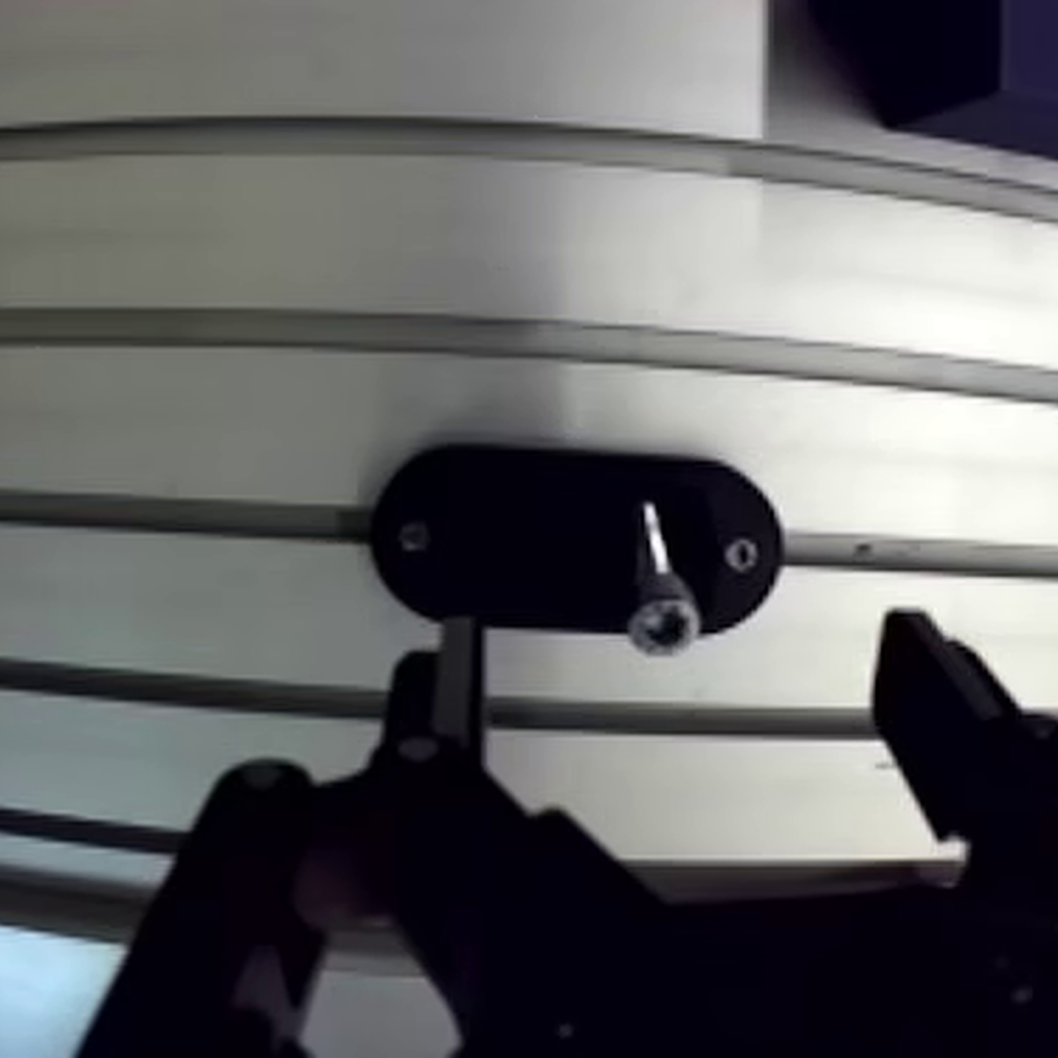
physical length of the black oval plate - 10 cm
the black oval plate width (real) - 4 cm
the slotted table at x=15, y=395 depth - 27 cm
less depth (the dark block vs the black oval plate) - the dark block
depth reading for the silver bolt - 23 cm
